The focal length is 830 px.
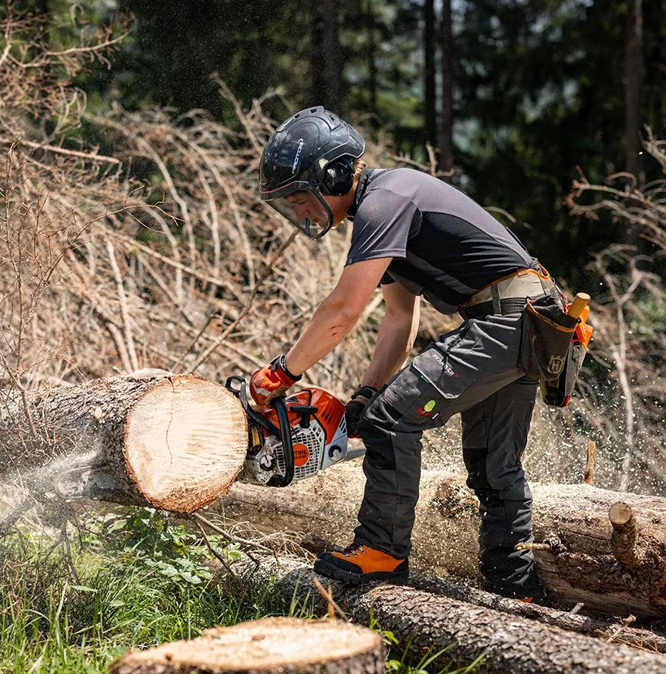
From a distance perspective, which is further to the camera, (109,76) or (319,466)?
(109,76)

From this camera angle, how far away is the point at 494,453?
358 centimetres

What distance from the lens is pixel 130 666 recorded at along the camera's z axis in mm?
1956

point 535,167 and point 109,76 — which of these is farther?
point 535,167

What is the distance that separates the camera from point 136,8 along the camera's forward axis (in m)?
10.9

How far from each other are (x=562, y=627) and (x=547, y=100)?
11.3 metres

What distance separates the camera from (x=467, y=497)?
392cm

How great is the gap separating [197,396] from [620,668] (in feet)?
5.89

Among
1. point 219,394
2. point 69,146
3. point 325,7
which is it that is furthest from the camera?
point 325,7

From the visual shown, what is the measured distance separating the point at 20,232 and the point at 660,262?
9203 mm

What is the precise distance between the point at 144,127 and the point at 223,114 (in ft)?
10.4

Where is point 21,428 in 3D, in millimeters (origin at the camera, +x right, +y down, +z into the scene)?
(-1309, 386, 3489)

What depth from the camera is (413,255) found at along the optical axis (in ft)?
11.3

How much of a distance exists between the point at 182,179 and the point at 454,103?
239 inches

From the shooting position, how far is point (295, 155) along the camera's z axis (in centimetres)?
332

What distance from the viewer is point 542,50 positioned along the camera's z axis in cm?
1301

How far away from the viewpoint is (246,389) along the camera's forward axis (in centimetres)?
335

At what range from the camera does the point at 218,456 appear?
331 cm

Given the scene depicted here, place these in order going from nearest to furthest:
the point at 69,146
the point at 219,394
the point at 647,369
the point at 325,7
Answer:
the point at 219,394, the point at 647,369, the point at 69,146, the point at 325,7

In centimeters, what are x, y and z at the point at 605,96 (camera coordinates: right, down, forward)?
(419, -369, 1279)

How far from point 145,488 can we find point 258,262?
4926 mm

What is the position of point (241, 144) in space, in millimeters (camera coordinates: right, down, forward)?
(-1138, -2380, 10306)

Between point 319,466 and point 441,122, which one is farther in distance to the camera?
point 441,122
